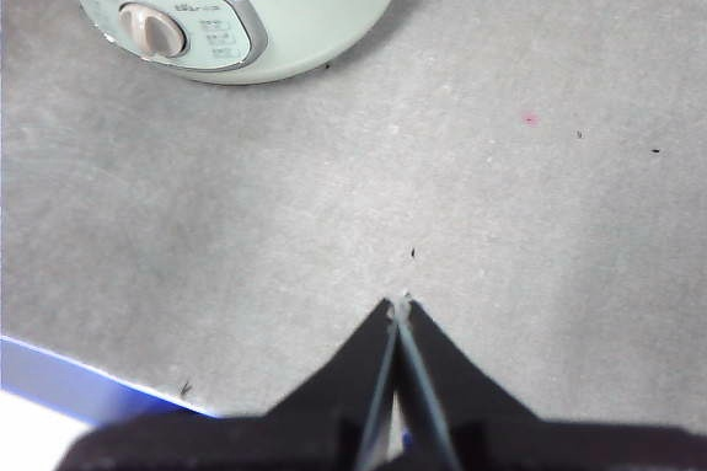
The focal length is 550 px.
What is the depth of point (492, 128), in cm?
40.3
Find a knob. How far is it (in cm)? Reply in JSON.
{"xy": [156, 35], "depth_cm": 34.1}
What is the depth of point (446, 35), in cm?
43.7
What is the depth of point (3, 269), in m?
0.373
